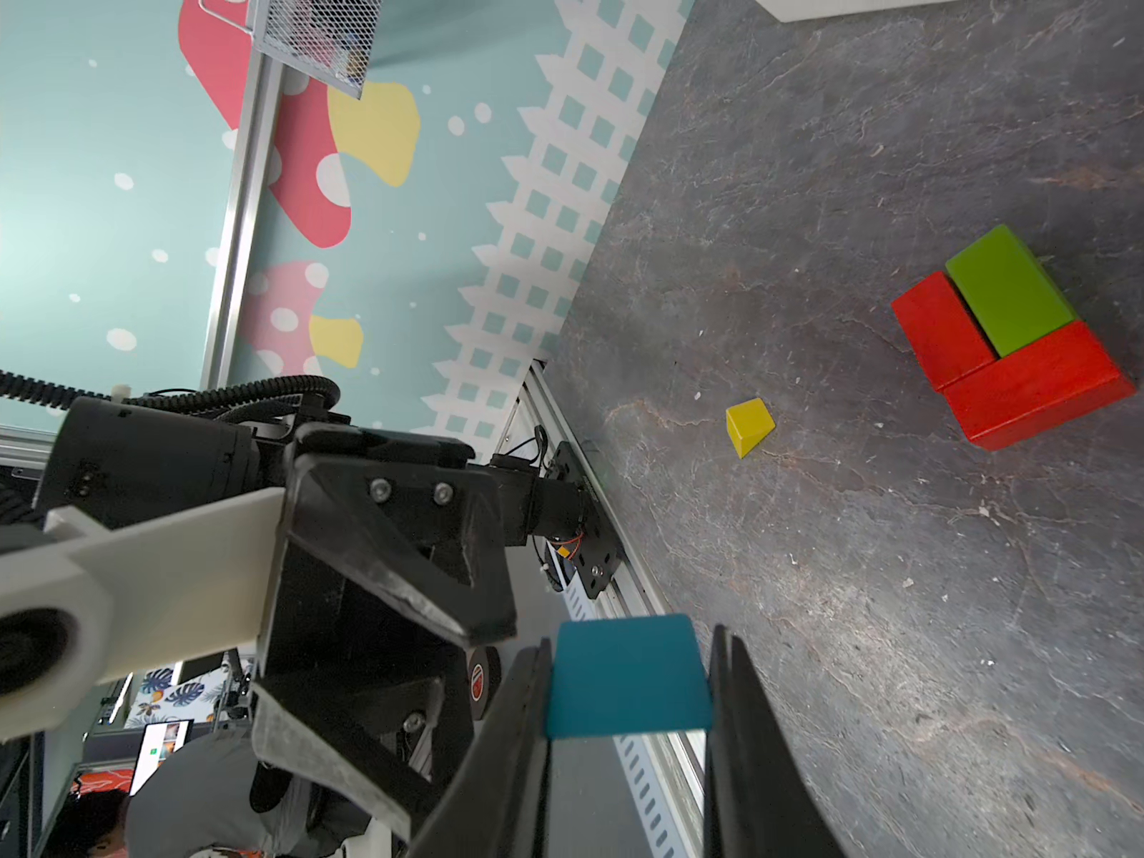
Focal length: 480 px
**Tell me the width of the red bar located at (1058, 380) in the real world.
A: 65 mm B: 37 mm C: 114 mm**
B

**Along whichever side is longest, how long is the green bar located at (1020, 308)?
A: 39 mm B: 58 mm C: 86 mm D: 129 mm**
B

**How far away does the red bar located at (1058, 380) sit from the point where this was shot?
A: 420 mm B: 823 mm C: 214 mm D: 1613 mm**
C

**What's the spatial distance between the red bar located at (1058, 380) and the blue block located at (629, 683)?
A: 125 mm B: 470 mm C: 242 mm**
C

